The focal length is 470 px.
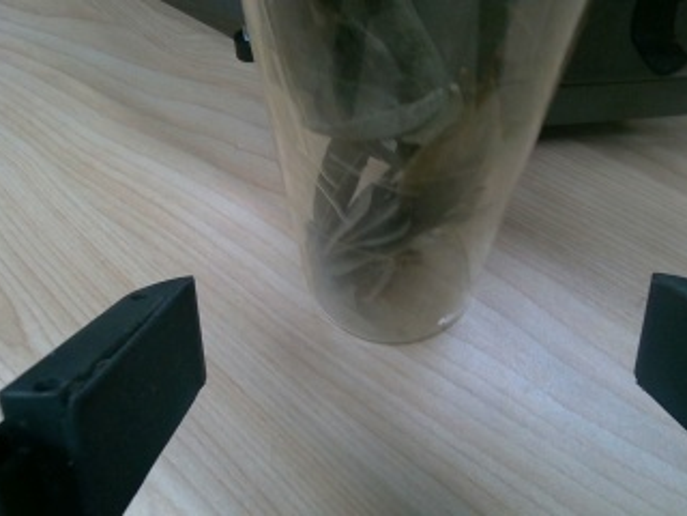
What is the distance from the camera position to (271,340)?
0.543ft

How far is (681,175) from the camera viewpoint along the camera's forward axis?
19.5 centimetres

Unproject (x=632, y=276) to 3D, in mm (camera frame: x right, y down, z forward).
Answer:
(111, 7, 171)

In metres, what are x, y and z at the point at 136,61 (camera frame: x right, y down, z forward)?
(-0.107, -0.102, 0.249)

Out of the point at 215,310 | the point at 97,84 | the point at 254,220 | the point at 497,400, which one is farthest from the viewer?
the point at 97,84

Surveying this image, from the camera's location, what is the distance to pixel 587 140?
20.8cm

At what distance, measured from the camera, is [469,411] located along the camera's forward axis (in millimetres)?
149

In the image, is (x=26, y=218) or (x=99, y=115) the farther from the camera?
(x=99, y=115)

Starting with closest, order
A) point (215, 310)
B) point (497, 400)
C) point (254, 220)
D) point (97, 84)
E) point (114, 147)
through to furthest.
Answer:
point (497, 400) → point (215, 310) → point (254, 220) → point (114, 147) → point (97, 84)

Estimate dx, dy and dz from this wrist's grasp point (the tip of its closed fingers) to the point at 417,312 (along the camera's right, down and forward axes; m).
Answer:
(0.007, 0.011, 0.036)

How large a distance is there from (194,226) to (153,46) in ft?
0.415

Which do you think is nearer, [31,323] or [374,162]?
[374,162]

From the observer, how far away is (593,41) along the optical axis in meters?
0.156

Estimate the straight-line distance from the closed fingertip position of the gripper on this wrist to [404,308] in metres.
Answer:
0.036

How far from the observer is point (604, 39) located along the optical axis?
0.508 ft

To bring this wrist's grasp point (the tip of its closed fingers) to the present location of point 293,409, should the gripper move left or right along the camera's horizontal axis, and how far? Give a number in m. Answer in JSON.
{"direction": "left", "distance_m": 0.033}

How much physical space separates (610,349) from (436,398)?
0.064 m

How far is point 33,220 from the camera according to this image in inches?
7.79

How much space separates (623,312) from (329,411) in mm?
112

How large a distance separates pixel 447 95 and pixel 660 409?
13.1 cm

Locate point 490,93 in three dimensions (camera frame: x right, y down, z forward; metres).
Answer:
(0.028, -0.032, 0.088)

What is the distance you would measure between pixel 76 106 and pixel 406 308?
19.4cm

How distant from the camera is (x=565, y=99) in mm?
176

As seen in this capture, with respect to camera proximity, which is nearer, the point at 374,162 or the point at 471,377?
the point at 374,162

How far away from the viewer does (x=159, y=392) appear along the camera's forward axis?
0.245ft

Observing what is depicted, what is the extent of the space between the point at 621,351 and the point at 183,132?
20.4cm

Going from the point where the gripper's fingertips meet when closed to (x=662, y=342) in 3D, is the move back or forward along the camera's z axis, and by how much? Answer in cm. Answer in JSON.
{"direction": "back", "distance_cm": 3.3}
